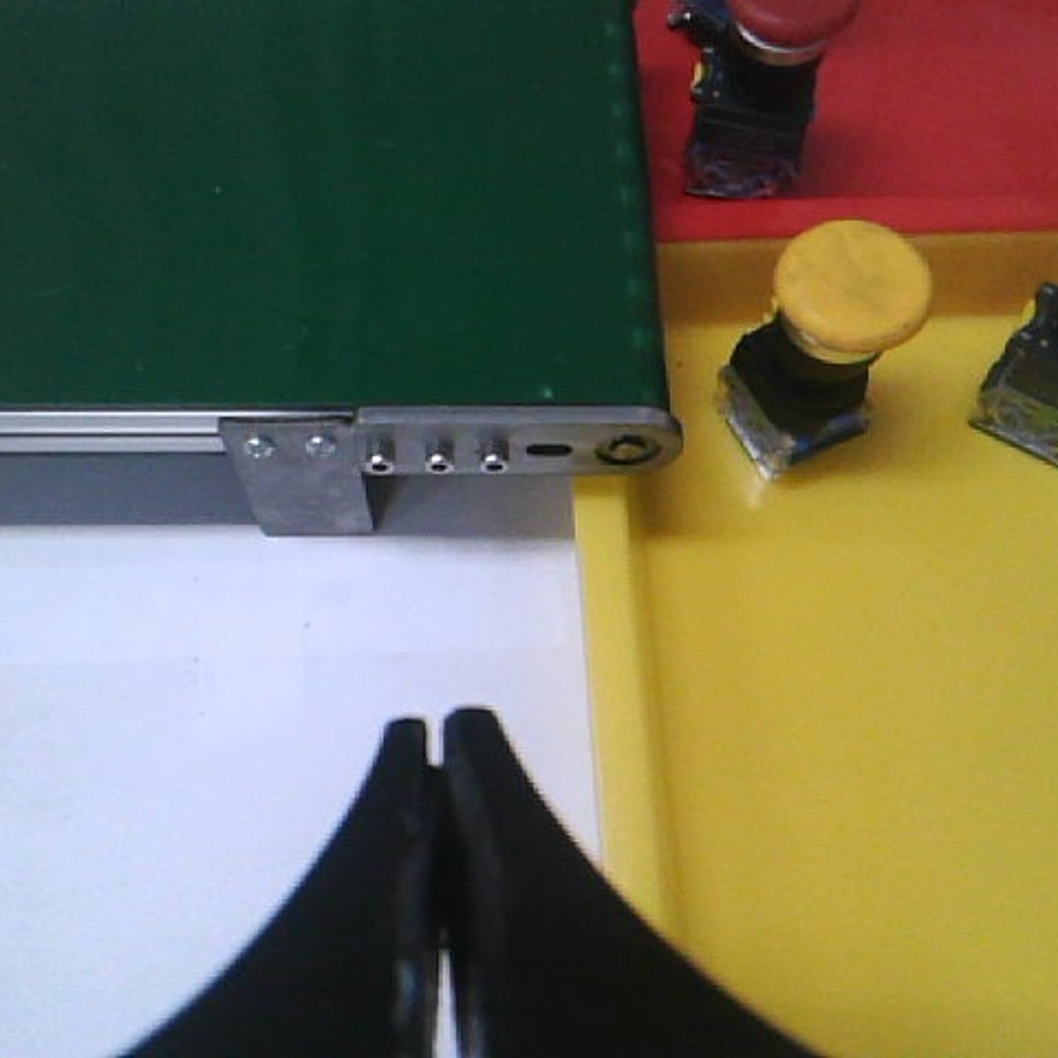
<question>Depth estimate for the yellow tray, please. (Unit: centimeters) No need to be exact. Leave out the unit.</question>
<answer>30</answer>
<question>Depth estimate for the yellow button at pixel <851, 287>, please. (Unit: centimeters) No need to be exact. Leave out the unit.</question>
<answer>26</answer>
<question>How wide should I open the fingers to get around the yellow button at pixel <851, 287>? (Unit: centimeters) No need to be exact. Leave out the unit.</question>
<answer>4</answer>
<question>I'd like to know the distance between the yellow button at pixel <851, 287> and the yellow tray at pixel <867, 662>. (Unit: centimeters) No need to be exact. Leave out the unit.</question>
<answer>11</answer>
